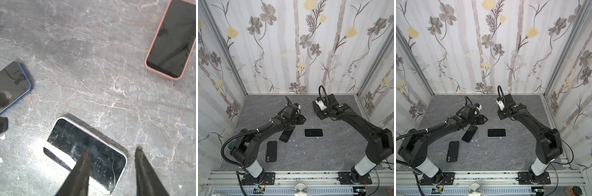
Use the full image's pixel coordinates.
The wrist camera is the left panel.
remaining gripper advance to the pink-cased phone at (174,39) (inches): 7.9
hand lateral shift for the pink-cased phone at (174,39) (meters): right 0.126
